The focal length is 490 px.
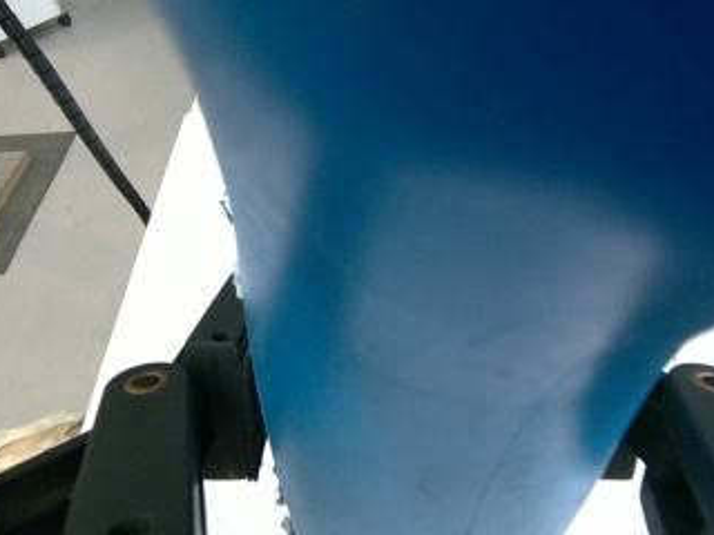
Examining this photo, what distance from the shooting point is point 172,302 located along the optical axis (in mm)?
299

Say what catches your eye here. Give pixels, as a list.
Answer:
- blue wall (460, 335)

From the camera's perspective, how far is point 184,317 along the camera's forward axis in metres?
0.291

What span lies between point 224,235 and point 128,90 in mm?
1545

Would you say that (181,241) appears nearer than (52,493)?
No

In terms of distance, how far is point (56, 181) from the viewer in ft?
4.469

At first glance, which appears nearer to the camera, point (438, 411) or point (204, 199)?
point (438, 411)

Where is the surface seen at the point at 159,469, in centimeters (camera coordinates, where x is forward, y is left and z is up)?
(5.5, 2.3, -2.3)

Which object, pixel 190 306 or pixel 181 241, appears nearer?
pixel 190 306

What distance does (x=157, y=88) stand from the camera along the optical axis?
1.610 metres

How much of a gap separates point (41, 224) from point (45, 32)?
1.129 meters

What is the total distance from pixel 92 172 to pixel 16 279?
1.307 ft

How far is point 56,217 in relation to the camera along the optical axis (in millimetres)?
1267

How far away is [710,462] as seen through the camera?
0.187 ft

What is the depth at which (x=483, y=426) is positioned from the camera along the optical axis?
6.6 cm

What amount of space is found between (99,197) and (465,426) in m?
1.462

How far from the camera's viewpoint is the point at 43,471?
2.57 inches

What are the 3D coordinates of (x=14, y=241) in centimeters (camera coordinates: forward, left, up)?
(119.6, 86.0, 6.4)
